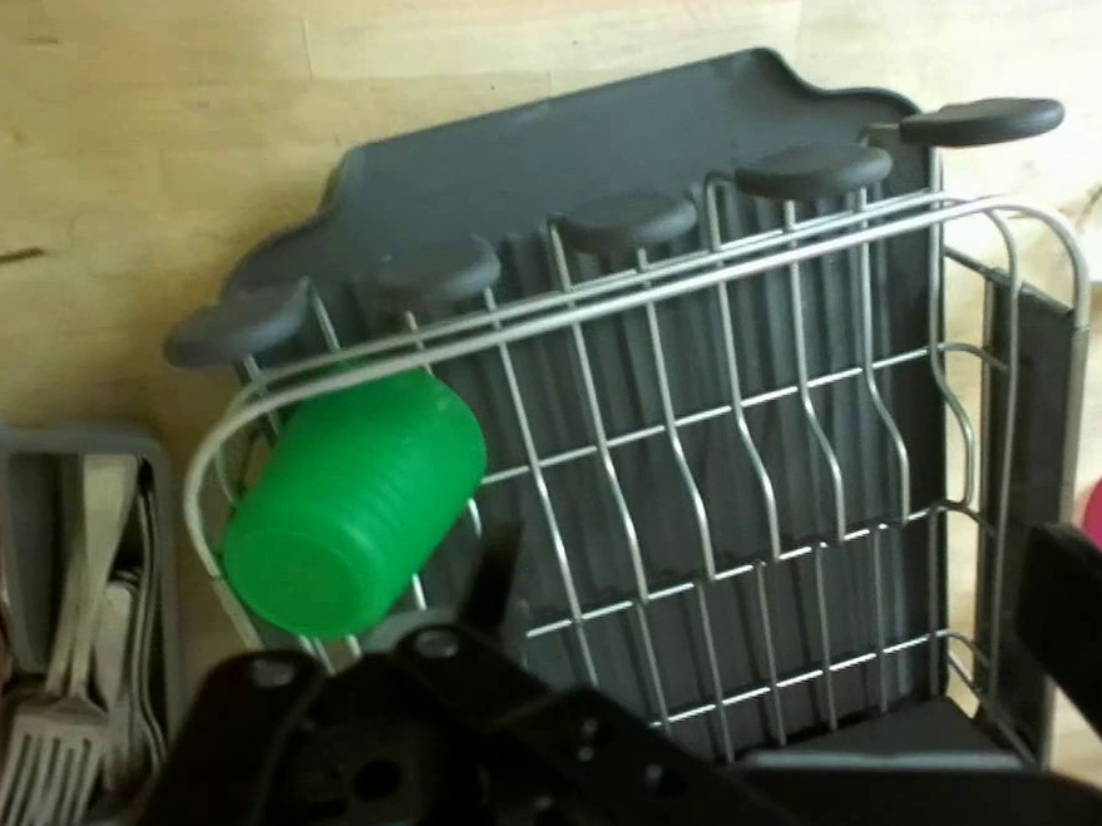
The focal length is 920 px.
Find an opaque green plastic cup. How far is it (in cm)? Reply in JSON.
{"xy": [357, 496], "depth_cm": 29.3}
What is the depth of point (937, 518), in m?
0.457
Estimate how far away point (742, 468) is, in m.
0.420
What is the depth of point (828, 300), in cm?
39.2
